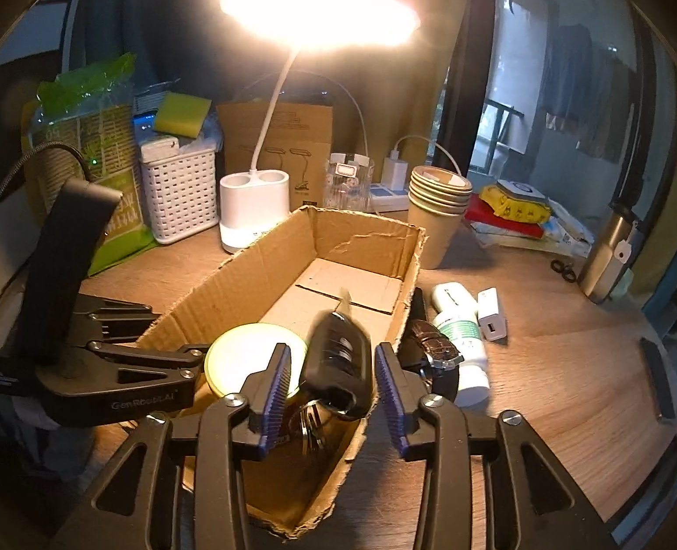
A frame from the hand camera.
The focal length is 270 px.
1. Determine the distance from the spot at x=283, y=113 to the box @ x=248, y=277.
Around 22.0 centimeters, point to point.
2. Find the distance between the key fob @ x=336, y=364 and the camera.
I'd estimate 11.5 centimeters.
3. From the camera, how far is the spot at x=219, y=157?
Its depth is about 35.4 centimeters.
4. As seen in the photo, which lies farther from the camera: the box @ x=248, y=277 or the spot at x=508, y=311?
Farther: the spot at x=508, y=311
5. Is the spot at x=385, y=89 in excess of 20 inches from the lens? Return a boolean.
false
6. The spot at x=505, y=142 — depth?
It's 182.1 centimeters away.
